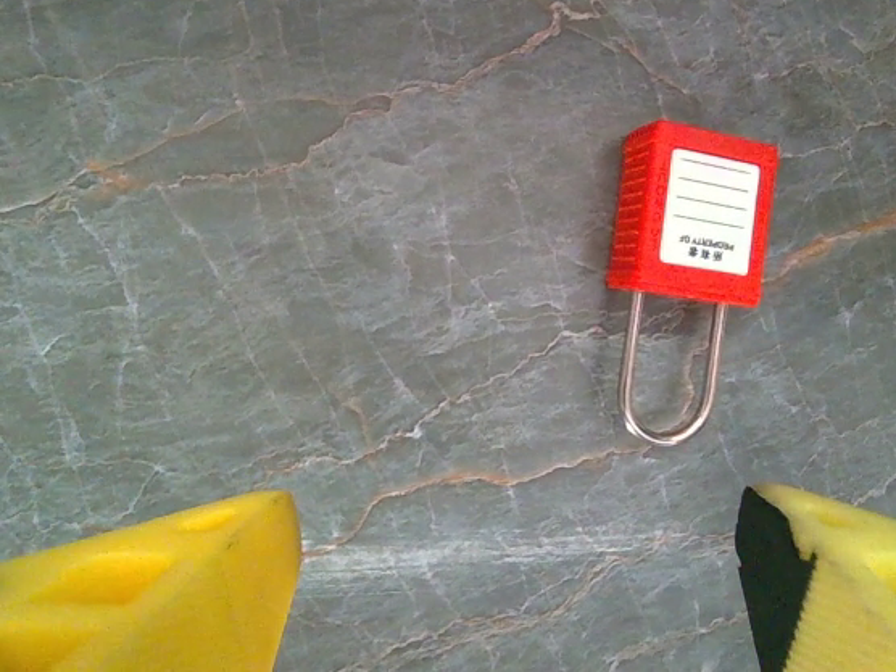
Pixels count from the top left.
Suppose another picture is butted against this photo's left edge. Is the padlock nearer that shared border than the opposite edge?
no

Someone directly behind the camera, looking where it looks, wants to face the padlock. Should they turn left or right?
right

